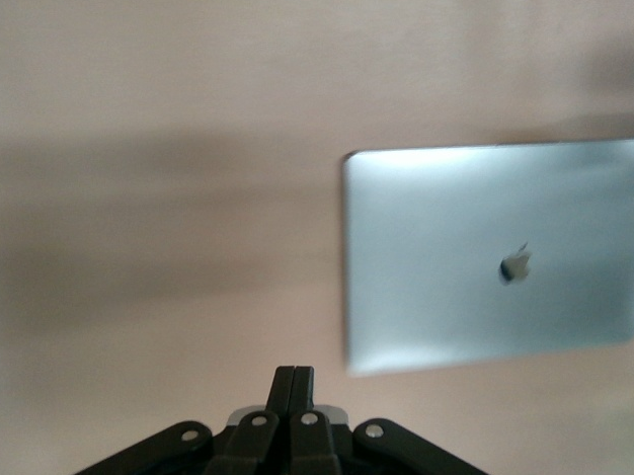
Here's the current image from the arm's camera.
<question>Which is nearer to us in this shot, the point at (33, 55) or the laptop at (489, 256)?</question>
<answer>the point at (33, 55)</answer>
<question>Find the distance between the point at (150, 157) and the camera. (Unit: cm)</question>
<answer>~30.3 centimetres</answer>
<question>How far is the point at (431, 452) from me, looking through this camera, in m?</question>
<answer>~0.099 metres</answer>
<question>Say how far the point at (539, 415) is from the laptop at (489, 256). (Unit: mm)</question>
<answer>~232 millimetres</answer>
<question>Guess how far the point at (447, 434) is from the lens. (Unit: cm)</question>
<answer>~44.5 centimetres</answer>
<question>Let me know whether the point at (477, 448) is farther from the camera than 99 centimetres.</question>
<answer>no</answer>
